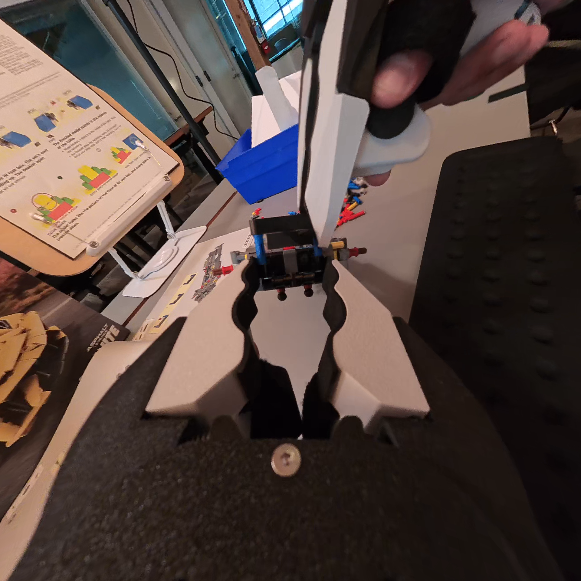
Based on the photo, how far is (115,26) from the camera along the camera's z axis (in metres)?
3.324

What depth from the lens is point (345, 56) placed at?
0.087 metres

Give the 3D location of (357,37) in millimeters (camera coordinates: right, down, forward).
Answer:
(23, -88, 85)

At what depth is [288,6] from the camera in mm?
4853

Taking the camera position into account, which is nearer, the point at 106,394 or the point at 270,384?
the point at 106,394

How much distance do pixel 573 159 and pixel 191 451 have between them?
403mm

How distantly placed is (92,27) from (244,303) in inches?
208.13

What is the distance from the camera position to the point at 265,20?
4796 millimetres

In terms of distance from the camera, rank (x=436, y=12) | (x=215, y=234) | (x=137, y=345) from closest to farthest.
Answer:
(x=436, y=12) → (x=137, y=345) → (x=215, y=234)

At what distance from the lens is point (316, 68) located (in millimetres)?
126

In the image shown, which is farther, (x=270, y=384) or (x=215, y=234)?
(x=215, y=234)

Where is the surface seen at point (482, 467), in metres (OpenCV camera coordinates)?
(0.041, 0.038, 0.052)

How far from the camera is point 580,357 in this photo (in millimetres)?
130

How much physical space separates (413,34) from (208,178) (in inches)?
186.40

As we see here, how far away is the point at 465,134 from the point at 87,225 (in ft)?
1.991

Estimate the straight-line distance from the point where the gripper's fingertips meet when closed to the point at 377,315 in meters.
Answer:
0.072

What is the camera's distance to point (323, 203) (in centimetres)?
11.8

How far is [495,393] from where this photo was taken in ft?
0.447

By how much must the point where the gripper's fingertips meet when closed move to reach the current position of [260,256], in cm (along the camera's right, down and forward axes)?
(-1.6, -0.4, -2.2)

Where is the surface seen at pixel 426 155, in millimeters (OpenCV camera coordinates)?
(195, -193, 349)

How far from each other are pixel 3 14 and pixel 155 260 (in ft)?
14.266

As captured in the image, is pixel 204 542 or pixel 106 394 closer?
pixel 204 542

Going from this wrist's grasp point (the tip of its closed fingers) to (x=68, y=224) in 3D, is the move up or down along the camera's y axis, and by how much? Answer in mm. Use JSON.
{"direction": "up", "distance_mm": 96}

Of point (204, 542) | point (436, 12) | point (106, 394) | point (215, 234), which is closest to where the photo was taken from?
point (204, 542)

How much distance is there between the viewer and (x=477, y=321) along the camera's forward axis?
164 millimetres

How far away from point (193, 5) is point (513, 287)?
6548 millimetres

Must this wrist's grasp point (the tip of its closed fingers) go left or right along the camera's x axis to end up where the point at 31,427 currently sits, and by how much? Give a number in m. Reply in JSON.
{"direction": "left", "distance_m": 0.344}
